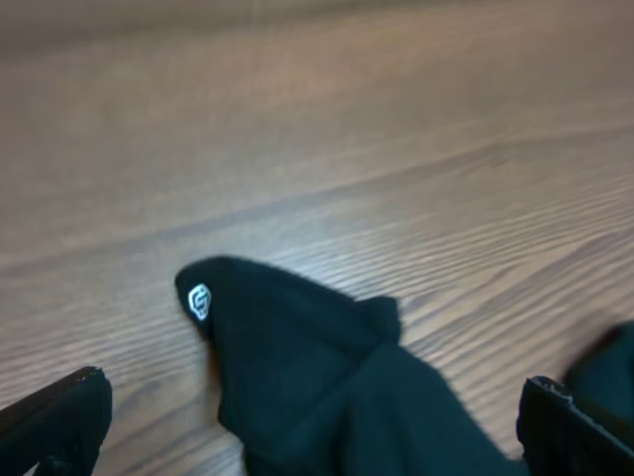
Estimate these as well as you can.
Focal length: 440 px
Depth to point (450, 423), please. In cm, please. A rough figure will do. About 24 cm from the camera.
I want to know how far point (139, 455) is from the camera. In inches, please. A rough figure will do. Roughly 10 in from the viewpoint.
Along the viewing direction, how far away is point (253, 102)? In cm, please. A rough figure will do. The depth is 34 cm.
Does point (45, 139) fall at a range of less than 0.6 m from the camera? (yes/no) Yes
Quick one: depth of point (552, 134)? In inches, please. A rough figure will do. About 15 in.
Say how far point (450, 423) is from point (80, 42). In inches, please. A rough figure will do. Approximately 14 in.
